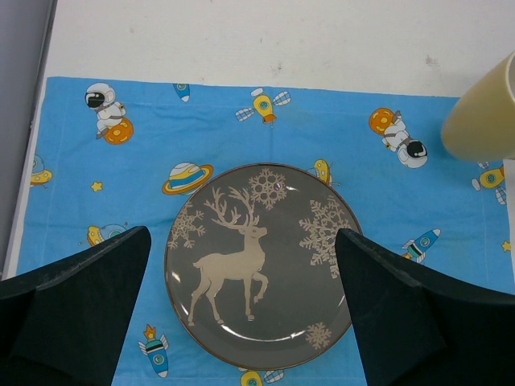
**Taking max over x of the image's centre point and the pale yellow ceramic mug, which would be picked, the object or the centre?**
the object

**If this image were spun half a turn, would the gripper appear right of the pale yellow ceramic mug?**
yes

